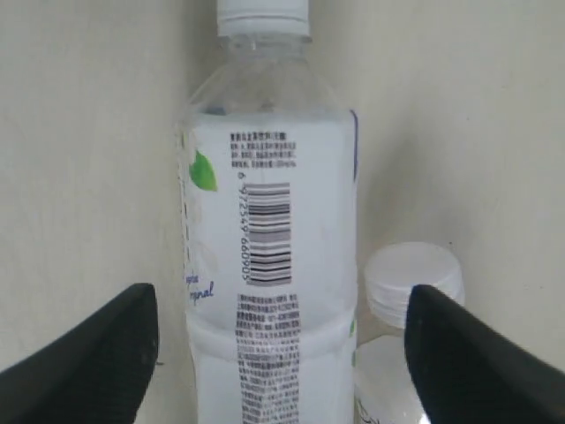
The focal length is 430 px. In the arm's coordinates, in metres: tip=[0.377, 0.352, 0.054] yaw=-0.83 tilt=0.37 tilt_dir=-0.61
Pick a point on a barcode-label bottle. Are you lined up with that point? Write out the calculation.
Barcode-label bottle: at (266, 266)
Going straight down, the gripper lands at: (270, 295)
Error right in the image ≈ -0.001 m
Error up in the image ≈ 0.009 m
Image right, in the arm's axes = (cos(yaw), sin(yaw)) = (cos(-0.83), sin(-0.83)) = (0.675, -0.738)
Image up, in the arm's axes = (-sin(yaw), cos(yaw)) = (0.738, 0.675)
Move = error right × image right + error up × image up = -0.001 × (0.675, -0.738) + 0.009 × (0.738, 0.675) = (0.006, 0.007) m
Target = tip + move = (0.377, 0.352) + (0.006, 0.007) = (0.383, 0.359) m
Length of the move = √(0.006² + 0.007²) = 0.009 m
Lined up (within 0.02 m)? 0.009 < 0.02, so yes
